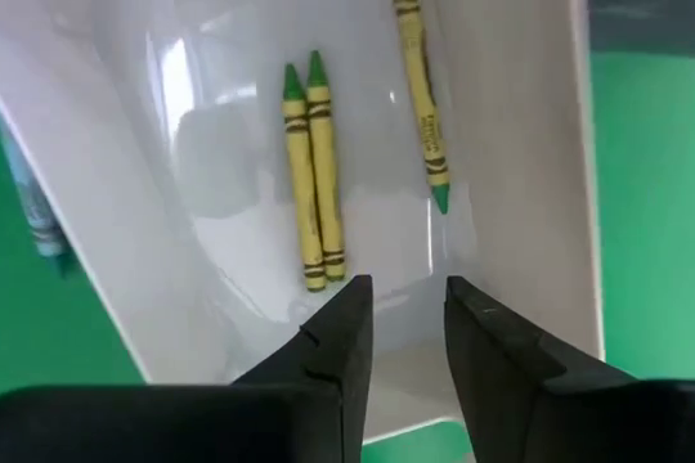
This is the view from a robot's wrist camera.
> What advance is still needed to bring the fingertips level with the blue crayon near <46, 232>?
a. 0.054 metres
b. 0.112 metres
a. 0.054 metres
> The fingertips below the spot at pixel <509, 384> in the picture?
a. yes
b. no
b. no
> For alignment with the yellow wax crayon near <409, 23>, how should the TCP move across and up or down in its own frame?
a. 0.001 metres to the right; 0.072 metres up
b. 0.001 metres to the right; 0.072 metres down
a. 0.001 metres to the right; 0.072 metres up
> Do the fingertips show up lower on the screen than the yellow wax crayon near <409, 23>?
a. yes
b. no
a. yes
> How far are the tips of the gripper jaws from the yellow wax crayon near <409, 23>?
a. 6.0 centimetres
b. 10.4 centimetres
b. 10.4 centimetres
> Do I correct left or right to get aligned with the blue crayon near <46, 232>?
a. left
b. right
a. left
